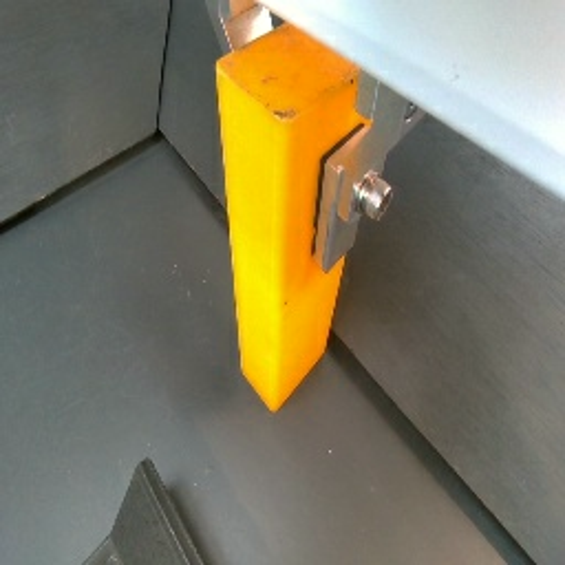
Input: What's the length of the vector from point column 288, row 155 to point column 93, row 466?
A. 8.5 centimeters B. 34.7 centimeters C. 17.2 centimeters D. 70.1 centimeters
Output: C. 17.2 centimeters
Input: From where the camera stands, is point column 93, row 460 or point column 171, row 345 closer?
A. point column 171, row 345 B. point column 93, row 460
Output: B. point column 93, row 460
Input: Please report the distance between the lens and point column 131, row 122.
A. 48.8 centimeters B. 77.6 centimeters C. 30.7 centimeters D. 19.3 centimeters
Output: C. 30.7 centimeters
Input: Guess how far point column 206, row 140 is from the lens.
A. 17.3 centimeters B. 28.7 centimeters
Output: B. 28.7 centimeters
